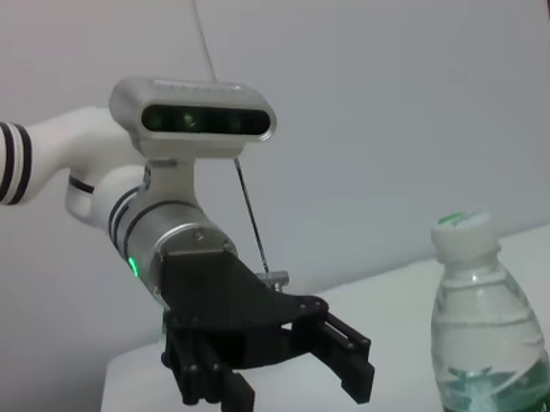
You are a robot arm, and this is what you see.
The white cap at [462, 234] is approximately 3.1 centimeters in width.
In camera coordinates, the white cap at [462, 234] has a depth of 38.5 centimeters.
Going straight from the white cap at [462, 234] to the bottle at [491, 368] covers 6.8 centimeters.
